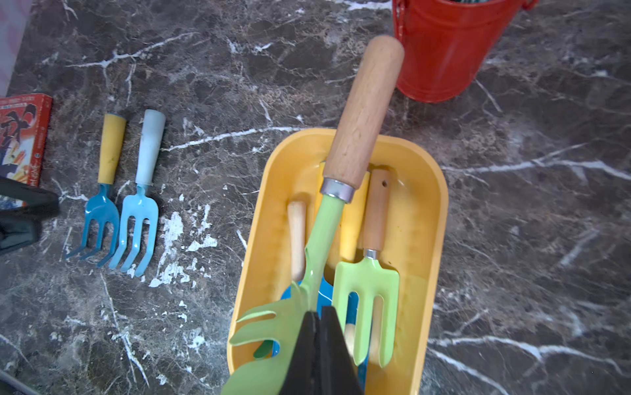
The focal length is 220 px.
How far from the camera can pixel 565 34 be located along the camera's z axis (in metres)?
0.227

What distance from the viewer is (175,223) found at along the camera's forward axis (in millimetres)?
315

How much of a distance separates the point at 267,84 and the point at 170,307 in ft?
1.030

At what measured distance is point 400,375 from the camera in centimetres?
19.5

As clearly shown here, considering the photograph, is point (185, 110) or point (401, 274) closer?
point (401, 274)

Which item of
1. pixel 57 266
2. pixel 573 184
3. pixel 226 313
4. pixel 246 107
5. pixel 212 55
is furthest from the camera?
pixel 57 266

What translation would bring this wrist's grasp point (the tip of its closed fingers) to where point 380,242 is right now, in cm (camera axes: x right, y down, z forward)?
(6.4, -0.9, 13.1)

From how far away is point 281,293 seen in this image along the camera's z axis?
0.869 feet

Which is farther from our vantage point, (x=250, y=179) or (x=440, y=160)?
(x=250, y=179)

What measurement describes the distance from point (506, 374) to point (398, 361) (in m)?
0.103

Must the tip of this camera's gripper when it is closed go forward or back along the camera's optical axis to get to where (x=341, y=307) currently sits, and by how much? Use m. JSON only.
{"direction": "forward", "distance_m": 0.128}

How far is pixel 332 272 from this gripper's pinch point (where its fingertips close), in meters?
0.157

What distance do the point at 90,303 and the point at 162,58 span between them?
0.372 m

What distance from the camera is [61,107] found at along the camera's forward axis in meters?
0.400

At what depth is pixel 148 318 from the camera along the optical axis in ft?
1.012

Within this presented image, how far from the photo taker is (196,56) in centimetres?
34.0

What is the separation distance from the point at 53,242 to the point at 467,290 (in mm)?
608

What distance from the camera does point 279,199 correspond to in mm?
246

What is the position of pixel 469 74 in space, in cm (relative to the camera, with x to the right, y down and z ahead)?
(15.4, -11.3, 21.6)

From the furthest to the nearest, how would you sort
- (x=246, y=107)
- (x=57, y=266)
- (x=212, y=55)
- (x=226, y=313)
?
(x=57, y=266)
(x=212, y=55)
(x=246, y=107)
(x=226, y=313)

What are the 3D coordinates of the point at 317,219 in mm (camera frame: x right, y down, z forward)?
(3, 11, 122)

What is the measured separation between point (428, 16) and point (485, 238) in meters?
0.196

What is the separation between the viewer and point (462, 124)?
0.241 meters

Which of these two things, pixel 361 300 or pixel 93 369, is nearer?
pixel 361 300

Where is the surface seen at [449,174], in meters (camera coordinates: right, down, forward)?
(0.147, -0.024, 0.239)

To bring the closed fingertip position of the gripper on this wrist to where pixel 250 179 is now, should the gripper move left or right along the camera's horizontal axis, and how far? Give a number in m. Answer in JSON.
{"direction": "left", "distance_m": 0.089}

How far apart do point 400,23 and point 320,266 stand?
19.2cm
